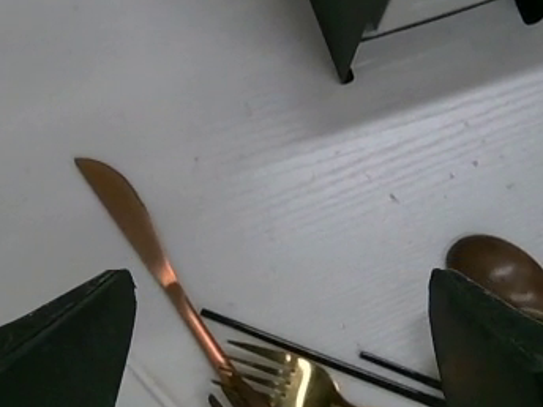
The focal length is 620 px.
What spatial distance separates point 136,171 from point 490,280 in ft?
0.551

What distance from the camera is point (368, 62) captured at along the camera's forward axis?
298 mm

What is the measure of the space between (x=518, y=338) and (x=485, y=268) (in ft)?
0.623

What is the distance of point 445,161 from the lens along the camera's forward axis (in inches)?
11.44

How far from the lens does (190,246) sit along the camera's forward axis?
280mm

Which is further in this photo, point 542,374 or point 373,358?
point 373,358

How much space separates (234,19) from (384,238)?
127 millimetres

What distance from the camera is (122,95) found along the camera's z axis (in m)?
0.292

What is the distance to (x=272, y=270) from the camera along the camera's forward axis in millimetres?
280

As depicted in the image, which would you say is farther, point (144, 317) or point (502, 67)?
point (502, 67)

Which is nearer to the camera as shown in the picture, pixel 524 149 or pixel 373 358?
pixel 373 358

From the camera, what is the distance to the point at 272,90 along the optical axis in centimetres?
29.4

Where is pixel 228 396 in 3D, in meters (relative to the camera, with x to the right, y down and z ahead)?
(-0.018, 0.082, 0.261)

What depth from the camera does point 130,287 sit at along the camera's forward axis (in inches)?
5.88

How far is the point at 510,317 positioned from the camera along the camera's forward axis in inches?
4.12

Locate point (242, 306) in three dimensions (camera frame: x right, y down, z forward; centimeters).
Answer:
(-1.3, 4.6, 27.7)

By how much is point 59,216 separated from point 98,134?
4.1 cm

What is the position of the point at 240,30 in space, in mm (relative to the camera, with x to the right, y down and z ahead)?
(-14, -83, 299)

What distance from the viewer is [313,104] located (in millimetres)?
294

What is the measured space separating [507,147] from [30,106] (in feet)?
0.739

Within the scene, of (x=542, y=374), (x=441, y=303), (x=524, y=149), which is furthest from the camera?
(x=524, y=149)

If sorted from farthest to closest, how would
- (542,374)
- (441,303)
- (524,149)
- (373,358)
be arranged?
1. (524,149)
2. (373,358)
3. (441,303)
4. (542,374)
